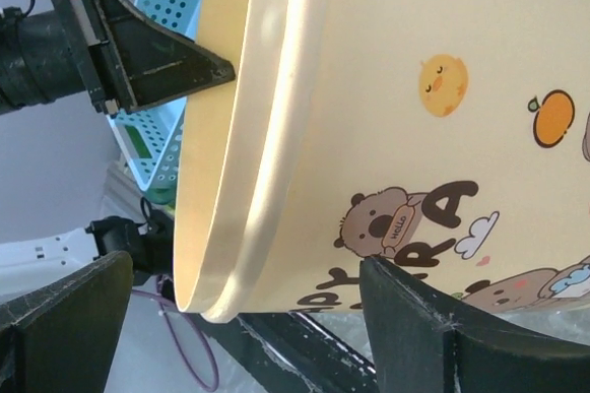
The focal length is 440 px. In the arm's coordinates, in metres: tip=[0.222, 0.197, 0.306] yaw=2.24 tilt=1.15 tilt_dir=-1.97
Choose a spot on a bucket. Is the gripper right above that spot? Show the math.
Bucket: pixel (442, 131)
Spot straight below the gripper: (255, 260)
Offset right in the image ≈ 0.050 m
Offset up in the image ≈ 0.044 m
Image right, in the arm's axes = (cos(yaw), sin(yaw)) = (cos(2.24), sin(2.24)) = (-0.620, 0.784)
Image up, in the arm's axes = (-sin(yaw), cos(yaw)) = (-0.784, -0.620)
Move = offset right · image right + offset up · image up = 0.050 · (-0.620, 0.784) + 0.044 · (-0.784, -0.620) = (-0.065, 0.012) m
Goal = tip + move = (0.222, 0.197) + (-0.065, 0.012) = (0.157, 0.209) m
Length of the move = √((-0.065)² + 0.012²) = 0.066 m
Lined up (within 0.02 m)? 0.066 ≥ 0.02, so no
